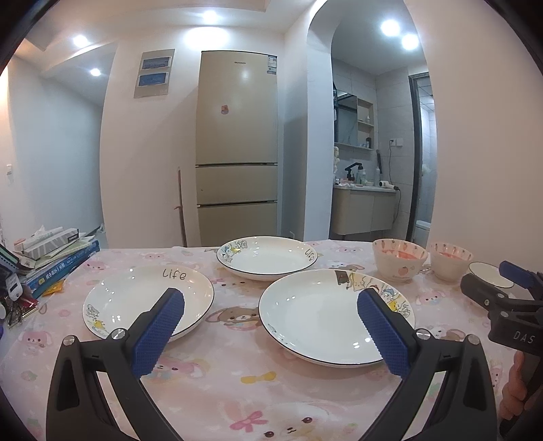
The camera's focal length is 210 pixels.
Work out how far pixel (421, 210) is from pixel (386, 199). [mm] It comes to 1585 mm.
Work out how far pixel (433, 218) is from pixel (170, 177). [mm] It comes to 1745 mm.
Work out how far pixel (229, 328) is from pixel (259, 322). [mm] It comes to 40 mm.
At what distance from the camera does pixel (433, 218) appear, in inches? Roughly 23.1 in.
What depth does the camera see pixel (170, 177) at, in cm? The depth is 153.2 cm.
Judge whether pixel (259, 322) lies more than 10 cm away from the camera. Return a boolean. True
